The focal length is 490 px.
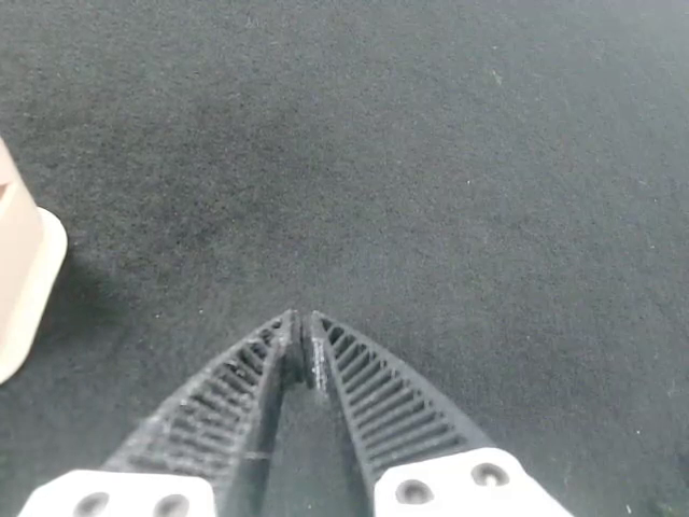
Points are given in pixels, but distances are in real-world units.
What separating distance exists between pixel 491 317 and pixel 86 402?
0.482 ft

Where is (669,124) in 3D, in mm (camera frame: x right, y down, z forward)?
(187, -72, 276)

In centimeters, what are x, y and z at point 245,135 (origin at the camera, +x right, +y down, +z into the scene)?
(-3.9, -4.9, 20.9)

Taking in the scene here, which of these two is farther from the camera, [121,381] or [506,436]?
[506,436]

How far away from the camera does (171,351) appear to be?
16.3 cm

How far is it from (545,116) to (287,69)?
135 mm

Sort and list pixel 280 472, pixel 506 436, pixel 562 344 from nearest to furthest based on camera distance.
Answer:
pixel 280 472 < pixel 506 436 < pixel 562 344

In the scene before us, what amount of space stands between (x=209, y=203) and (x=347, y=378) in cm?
10.7

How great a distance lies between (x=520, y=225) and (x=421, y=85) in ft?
0.283

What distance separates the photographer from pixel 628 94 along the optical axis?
0.281 m

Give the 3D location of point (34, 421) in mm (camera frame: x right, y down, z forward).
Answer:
(-90, 51, 145)

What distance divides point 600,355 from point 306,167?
143 millimetres

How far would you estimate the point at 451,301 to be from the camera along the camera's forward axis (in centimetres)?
19.5

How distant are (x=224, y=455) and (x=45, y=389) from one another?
0.094 metres

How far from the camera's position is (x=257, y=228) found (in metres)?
0.190

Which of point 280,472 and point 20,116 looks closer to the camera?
point 280,472

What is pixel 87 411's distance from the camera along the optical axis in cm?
15.0

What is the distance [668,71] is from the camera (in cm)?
30.0

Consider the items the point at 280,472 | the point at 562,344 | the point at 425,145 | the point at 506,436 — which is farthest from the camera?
the point at 425,145

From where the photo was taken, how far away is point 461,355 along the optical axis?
18.5 centimetres

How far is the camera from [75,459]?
0.144 meters

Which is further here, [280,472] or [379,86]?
[379,86]

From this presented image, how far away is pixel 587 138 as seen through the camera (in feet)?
0.838
